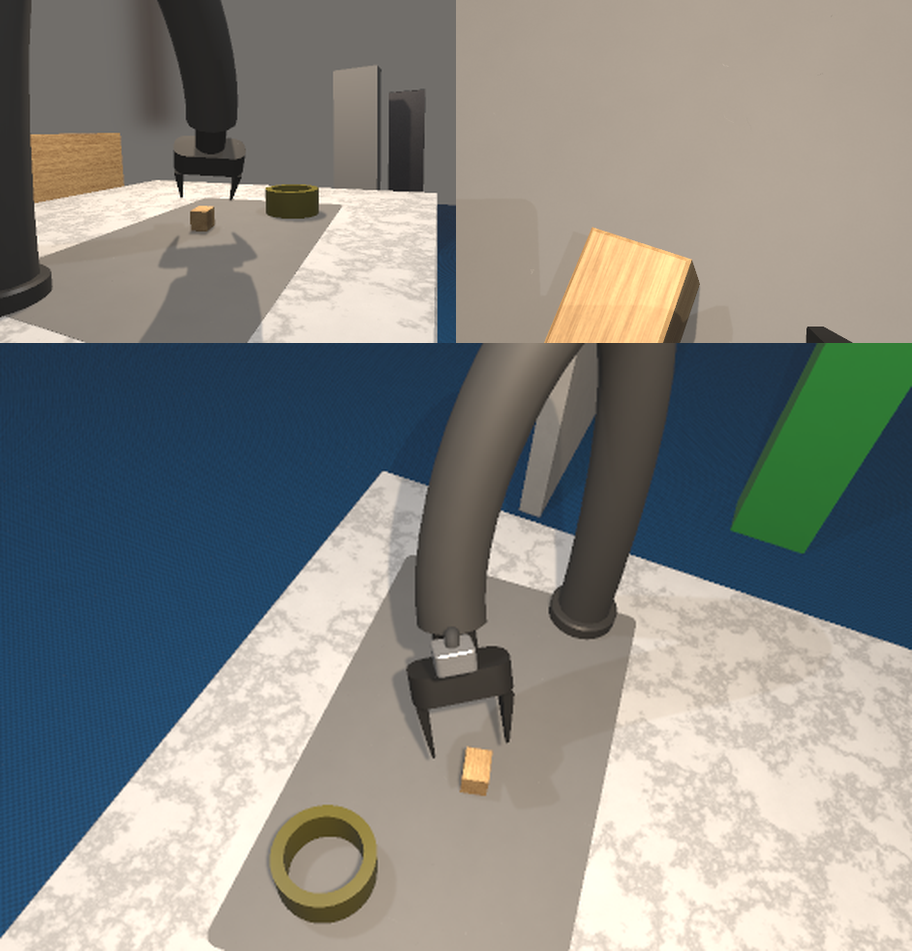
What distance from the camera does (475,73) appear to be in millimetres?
221

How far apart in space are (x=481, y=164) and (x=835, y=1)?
143 millimetres

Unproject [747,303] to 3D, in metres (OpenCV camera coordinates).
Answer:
(0.020, 0.041, 0.179)

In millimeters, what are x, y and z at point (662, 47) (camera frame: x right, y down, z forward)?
(-8, -46, 218)

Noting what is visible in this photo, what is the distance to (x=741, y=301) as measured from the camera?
0.179 m

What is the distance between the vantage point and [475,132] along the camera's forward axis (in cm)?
21.1

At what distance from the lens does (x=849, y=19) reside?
0.215 metres

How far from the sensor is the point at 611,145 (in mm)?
204

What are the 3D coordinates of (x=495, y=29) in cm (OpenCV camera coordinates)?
(-7.5, -5.6, 22.9)

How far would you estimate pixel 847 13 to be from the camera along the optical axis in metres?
0.216

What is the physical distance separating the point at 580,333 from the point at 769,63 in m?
0.118

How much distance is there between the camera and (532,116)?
0.212m

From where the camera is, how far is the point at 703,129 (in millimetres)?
203

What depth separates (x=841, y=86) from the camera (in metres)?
0.204
